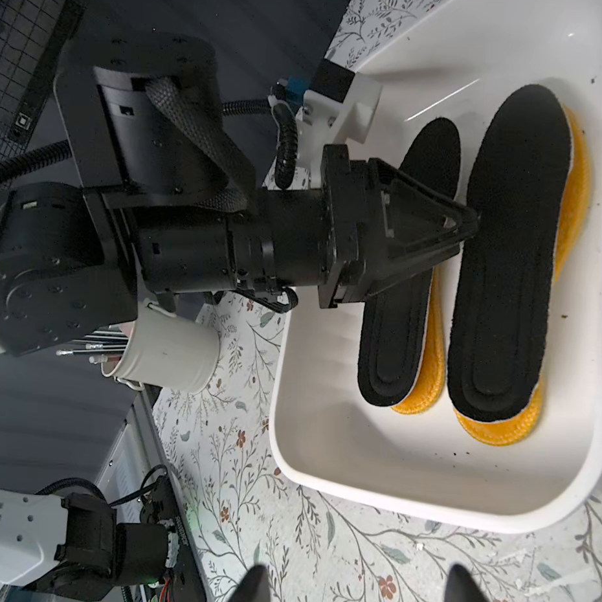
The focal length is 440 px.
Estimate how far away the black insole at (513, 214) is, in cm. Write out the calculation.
Actual size ~ 23.1 cm
Opposite edges: (484, 421), (532, 85)
Size in the image = sqrt((532 - 484)**2 + (421 - 85)**2) = 339 px
Distance = focal length * actual size / size in the image = 440 * 23.1 / 339 = 30.0 cm
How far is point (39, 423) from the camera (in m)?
0.684
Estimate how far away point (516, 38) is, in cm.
32.1
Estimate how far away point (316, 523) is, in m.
0.382
